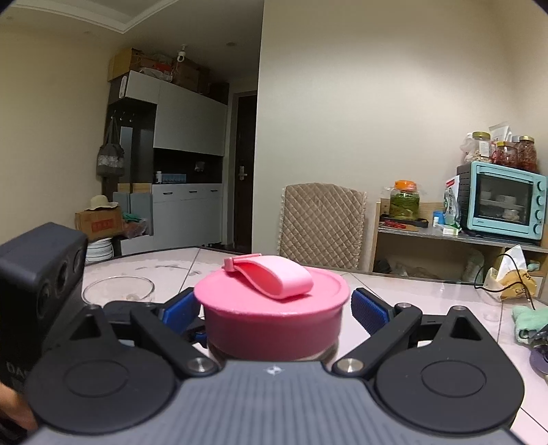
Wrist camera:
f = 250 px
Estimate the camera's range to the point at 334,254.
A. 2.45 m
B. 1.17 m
B
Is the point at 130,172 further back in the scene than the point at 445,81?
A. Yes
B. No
A
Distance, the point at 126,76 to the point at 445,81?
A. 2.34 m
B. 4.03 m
A
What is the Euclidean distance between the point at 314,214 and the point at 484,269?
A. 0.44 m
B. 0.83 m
B
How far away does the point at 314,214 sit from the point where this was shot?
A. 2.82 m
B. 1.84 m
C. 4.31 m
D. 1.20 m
D
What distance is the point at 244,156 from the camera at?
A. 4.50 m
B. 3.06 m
B
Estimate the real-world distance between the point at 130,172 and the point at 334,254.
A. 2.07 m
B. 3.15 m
A
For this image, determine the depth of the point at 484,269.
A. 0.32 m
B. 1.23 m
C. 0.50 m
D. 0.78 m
D
